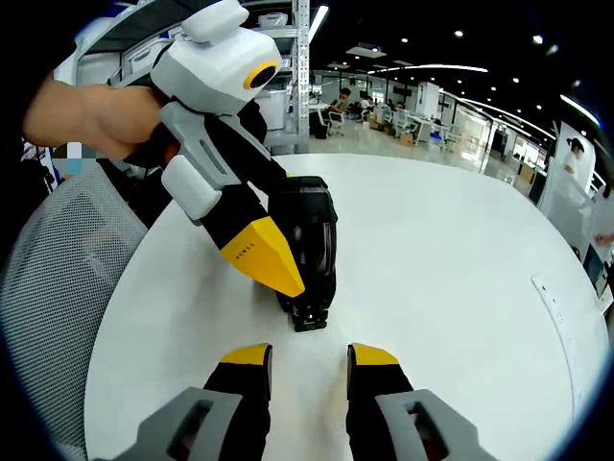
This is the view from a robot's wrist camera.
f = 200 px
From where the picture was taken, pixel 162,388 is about 95 millimeters away.
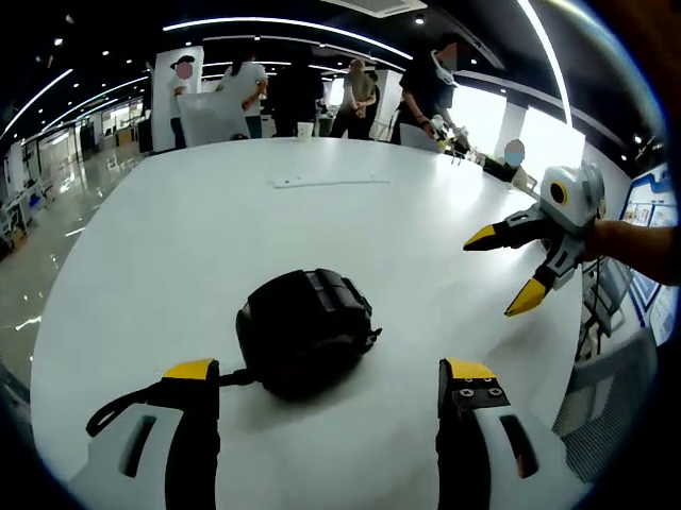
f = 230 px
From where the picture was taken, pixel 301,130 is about 820 millimeters away.
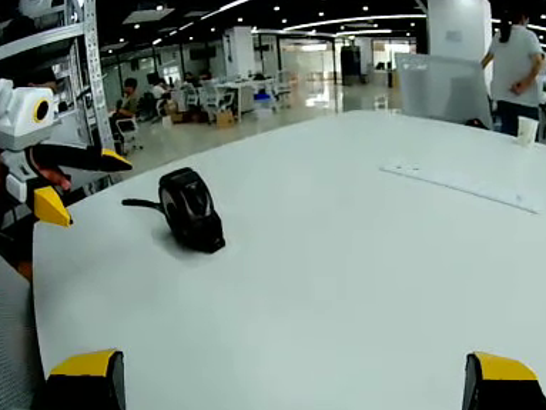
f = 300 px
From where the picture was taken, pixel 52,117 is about 274 millimeters away.
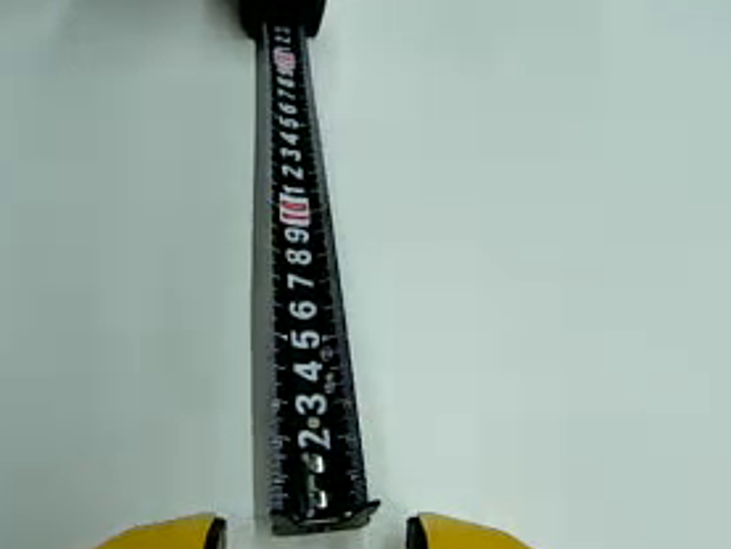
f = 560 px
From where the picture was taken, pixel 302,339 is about 153 millimeters away.
